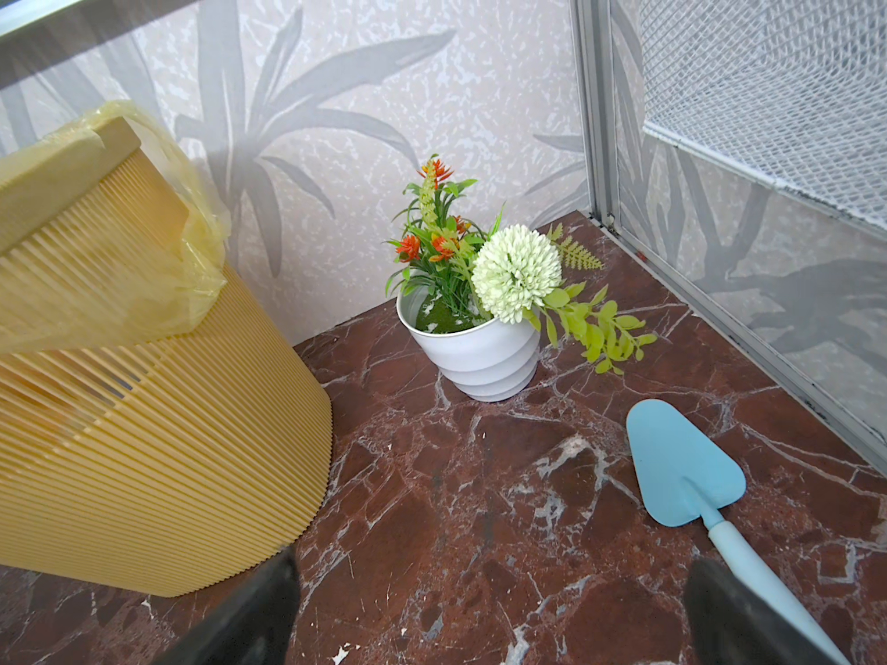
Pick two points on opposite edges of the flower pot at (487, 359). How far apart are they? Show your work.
Real size ~ 12.6 cm
Opposite edges: (409, 331), (535, 370)
Size in pixels = sqrt((535 - 409)**2 + (370 - 331)**2) = 132 px
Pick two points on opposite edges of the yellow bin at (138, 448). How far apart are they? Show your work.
Real size ~ 34.7 cm
Opposite edges: (137, 114), (137, 590)
Size in pixels = 590 - 114 = 476 px
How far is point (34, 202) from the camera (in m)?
0.190
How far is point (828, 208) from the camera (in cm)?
16.5
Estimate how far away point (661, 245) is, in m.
0.523
